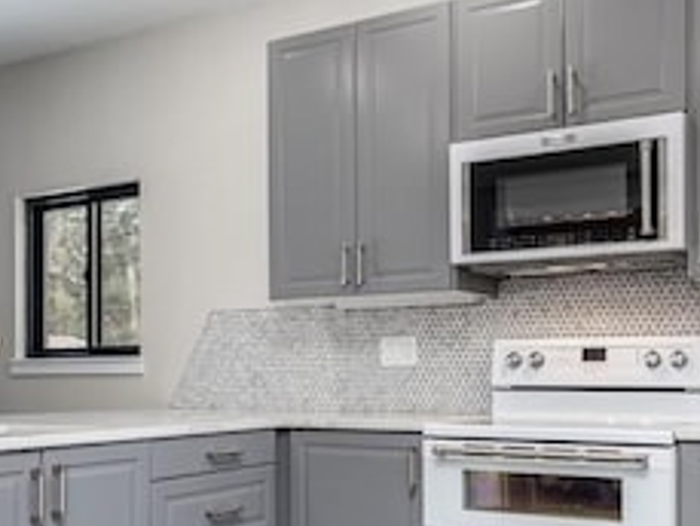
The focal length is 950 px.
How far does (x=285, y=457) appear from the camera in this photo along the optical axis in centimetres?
335

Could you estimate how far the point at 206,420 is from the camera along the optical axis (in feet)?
10.2

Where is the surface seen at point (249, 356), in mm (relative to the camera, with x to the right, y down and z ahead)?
(-428, 406, 4038)

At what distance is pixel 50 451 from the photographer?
8.00ft

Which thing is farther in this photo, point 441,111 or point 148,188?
point 148,188

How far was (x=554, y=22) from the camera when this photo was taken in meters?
3.11

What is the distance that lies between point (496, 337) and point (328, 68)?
1.15 m

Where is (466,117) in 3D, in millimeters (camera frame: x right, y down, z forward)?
(386, -469, 3232)

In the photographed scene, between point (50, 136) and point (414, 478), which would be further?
point (50, 136)

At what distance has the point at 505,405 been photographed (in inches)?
131

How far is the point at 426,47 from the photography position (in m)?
3.35

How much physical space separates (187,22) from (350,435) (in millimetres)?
2130

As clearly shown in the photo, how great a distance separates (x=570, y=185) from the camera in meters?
2.99

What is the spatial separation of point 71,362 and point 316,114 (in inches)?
74.7

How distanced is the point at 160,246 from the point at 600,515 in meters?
2.44

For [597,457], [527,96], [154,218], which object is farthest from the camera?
[154,218]

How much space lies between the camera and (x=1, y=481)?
2.30 meters

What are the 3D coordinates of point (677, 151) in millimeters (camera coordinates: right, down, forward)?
(945, -313, 2793)

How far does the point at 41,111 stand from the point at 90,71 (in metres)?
0.36

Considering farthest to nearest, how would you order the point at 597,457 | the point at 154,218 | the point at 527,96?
the point at 154,218
the point at 527,96
the point at 597,457

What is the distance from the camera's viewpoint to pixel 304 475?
130 inches

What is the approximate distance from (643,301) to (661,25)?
86 centimetres
